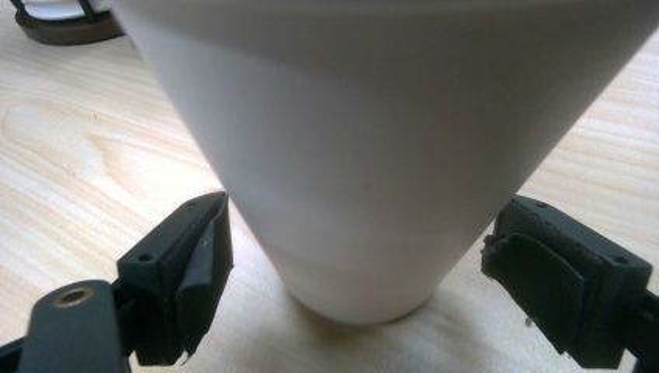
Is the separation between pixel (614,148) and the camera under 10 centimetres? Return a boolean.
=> false
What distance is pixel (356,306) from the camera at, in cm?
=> 8.6 centimetres
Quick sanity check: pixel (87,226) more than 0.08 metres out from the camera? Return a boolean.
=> true
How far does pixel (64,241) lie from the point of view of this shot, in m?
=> 0.139 metres
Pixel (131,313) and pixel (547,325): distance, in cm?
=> 8.2 centimetres
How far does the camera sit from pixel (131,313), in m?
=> 0.060 metres
